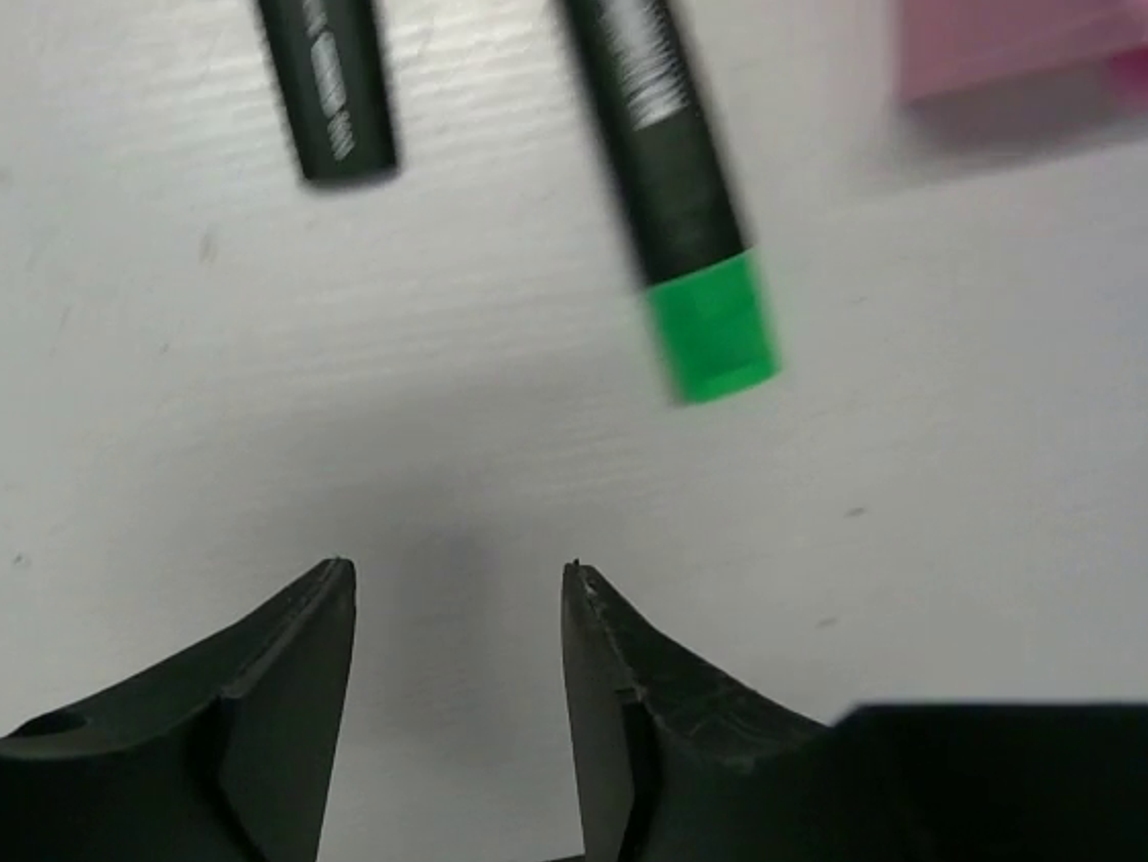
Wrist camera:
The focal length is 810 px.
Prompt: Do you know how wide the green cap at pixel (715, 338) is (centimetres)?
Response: About 2.4 cm, judging by the image.

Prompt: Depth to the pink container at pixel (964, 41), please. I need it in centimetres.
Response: Somewhere near 16.6 cm.

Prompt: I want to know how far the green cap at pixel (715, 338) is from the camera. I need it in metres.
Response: It's about 0.194 m away.

